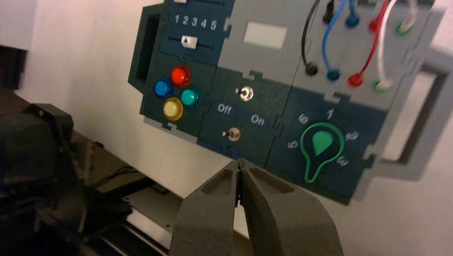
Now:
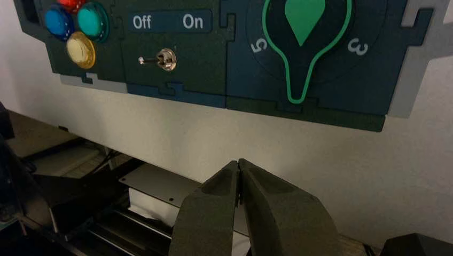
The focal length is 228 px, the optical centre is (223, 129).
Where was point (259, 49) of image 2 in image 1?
[291, 146]
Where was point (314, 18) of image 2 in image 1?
[326, 145]
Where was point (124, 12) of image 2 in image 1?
[214, 99]
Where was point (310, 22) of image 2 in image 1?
[323, 146]
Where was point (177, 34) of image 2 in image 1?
[245, 123]
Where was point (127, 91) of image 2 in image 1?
[197, 143]
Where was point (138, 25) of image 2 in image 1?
[221, 109]
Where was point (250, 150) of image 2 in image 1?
hidden
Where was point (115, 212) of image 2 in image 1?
[122, 225]
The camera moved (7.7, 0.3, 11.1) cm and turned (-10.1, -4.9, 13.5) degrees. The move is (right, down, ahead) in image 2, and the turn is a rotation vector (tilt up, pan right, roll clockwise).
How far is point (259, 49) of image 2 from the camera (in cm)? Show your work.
Match in image 1: (291, 146)
Lens distortion: small
Corrected for the turn = (291, 146) rotated by (10.1, 4.9, -13.5) degrees = (311, 87)
Shift in x = 311 - 259 = 52 px
Pixels from centre = 311 - 223 = 88 px
Depth = (focal length × move right - pixels from centre × move ahead) / shift = (228 × 7.7 - 88 × 11.1) / 52 = (1755.6 - 976.8) / 52 = 778.8 / 52 = 15.0 cm
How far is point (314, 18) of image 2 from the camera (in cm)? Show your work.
Match in image 1: (326, 145)
Lens distortion: small
Corrected for the turn = (326, 145) rotated by (10.1, 4.9, -13.5) degrees = (348, 76)
Shift in y = 76 - 18 = 58 px
Pixels from centre = 76 - 129 = -53 px
Depth = (focal length × move down - pixels from centre × move ahead) / shift = (228 × 0.3 - (-53) × 11.1) / 58 = (68.4 - (-588.3)) / 58 = 656.7 / 58 = 11.3 cm
